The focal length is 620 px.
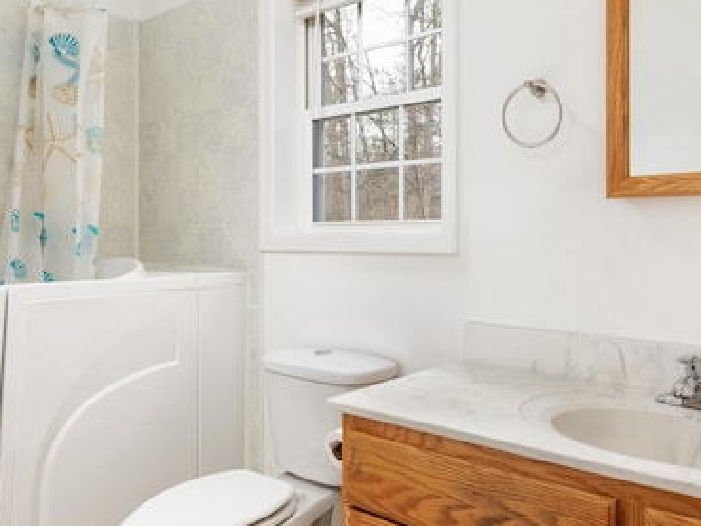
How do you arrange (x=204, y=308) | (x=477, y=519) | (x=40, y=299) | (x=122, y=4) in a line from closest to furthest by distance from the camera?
(x=477, y=519) → (x=40, y=299) → (x=204, y=308) → (x=122, y=4)

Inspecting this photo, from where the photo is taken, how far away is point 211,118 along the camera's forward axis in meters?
2.43

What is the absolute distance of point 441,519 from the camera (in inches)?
44.1

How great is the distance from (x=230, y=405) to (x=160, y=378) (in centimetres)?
32

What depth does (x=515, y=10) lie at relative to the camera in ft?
5.06

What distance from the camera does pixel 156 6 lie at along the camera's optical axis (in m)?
2.69

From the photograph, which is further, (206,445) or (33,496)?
(206,445)

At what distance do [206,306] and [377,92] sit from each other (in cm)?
96

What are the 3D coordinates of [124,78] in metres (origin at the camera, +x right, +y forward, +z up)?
(-0.99, 2.76, 0.82)

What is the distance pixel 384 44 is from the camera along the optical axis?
6.79 feet

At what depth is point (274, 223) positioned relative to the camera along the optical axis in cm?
221

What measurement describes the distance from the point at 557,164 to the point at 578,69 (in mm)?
229

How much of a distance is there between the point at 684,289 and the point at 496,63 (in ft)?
2.39

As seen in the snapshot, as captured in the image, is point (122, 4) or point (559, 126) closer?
point (559, 126)

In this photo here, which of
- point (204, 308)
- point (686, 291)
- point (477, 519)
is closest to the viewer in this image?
point (477, 519)

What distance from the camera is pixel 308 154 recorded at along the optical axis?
229 centimetres

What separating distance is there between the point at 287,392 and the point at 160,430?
55 centimetres

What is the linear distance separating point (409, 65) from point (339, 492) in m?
1.33

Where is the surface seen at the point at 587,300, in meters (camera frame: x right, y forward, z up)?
(0.56, 1.44, -0.09)

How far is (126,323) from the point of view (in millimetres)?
2008

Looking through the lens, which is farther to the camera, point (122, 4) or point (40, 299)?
point (122, 4)

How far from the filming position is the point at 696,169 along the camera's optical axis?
1259mm

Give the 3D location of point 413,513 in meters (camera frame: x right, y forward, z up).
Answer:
(0.12, 1.16, -0.46)
